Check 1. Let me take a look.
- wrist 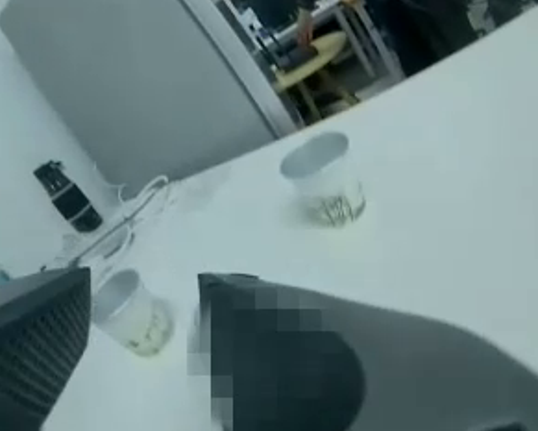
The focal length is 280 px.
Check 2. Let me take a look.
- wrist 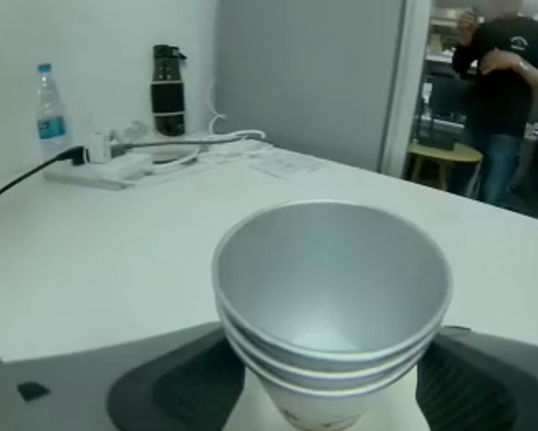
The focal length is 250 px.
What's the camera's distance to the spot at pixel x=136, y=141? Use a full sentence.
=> The camera is separated from the spot at pixel x=136, y=141 by 51.5cm.
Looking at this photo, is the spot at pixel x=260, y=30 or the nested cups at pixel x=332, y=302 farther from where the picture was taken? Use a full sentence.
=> Out of the spot at pixel x=260, y=30 and the nested cups at pixel x=332, y=302, the one further from the camera is the spot at pixel x=260, y=30.
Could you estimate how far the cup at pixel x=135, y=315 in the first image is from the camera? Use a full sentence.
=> The camera's distance to the cup at pixel x=135, y=315 in the first image comes out to 27.3cm.
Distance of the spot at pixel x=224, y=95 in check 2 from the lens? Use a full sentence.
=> Measured from the camera, the spot at pixel x=224, y=95 in check 2 is 71.5cm away.
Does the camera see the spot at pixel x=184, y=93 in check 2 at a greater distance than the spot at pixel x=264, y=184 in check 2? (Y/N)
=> Y
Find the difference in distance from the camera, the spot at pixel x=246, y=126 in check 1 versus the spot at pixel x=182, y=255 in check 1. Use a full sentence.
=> The front-to-back separation from the spot at pixel x=182, y=255 in check 1 back to the spot at pixel x=246, y=126 in check 1 is 22.3cm.
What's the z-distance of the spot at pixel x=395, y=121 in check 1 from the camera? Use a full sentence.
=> Relative to the camera, the spot at pixel x=395, y=121 in check 1 sits at a depth of 45.3cm.
